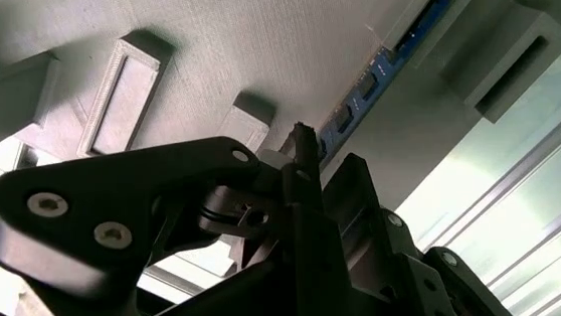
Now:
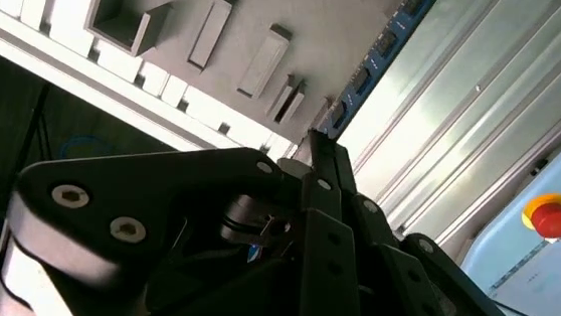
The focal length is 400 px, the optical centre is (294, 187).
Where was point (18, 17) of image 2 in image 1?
out of view
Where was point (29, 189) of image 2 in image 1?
on the gripper
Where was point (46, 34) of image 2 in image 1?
out of view
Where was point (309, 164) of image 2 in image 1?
moved
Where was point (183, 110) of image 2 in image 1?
hidden
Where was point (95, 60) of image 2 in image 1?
out of view
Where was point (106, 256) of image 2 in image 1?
on the gripper
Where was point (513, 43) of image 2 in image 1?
out of view
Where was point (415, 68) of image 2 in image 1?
[488, 163]
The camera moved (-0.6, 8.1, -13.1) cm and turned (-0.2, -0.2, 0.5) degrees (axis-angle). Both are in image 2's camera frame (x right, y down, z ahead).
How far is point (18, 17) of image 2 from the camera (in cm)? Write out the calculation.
Same point in image 1: out of view, so can't triangulate
Depth by eye ~ 30.9 cm
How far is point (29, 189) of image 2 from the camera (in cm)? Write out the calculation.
Same point in image 1: it moves with the camera, so can't triangulate
Depth by eye ~ 7.2 cm
